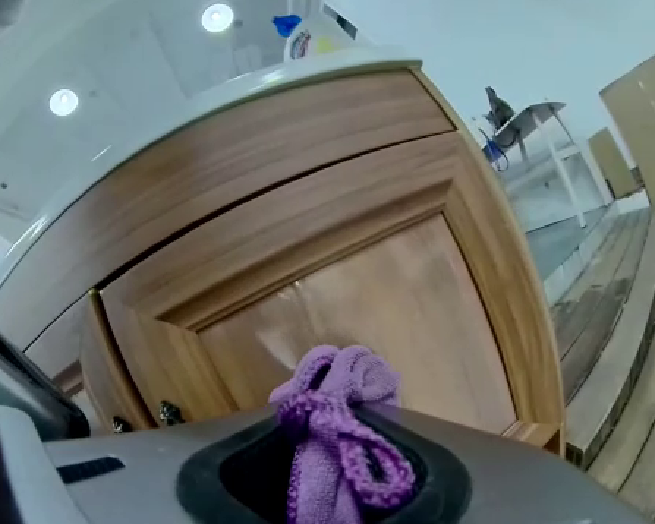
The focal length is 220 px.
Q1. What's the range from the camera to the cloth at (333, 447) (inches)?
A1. 2.3in, roughly.

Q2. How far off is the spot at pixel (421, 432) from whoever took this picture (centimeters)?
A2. 5.7cm or so.

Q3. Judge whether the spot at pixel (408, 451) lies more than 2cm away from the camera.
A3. yes

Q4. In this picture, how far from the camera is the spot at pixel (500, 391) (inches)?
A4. That's 4.7in.

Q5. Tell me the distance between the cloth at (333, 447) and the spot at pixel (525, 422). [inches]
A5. Around 7.1in, point to point.

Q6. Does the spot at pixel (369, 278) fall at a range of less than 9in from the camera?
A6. yes

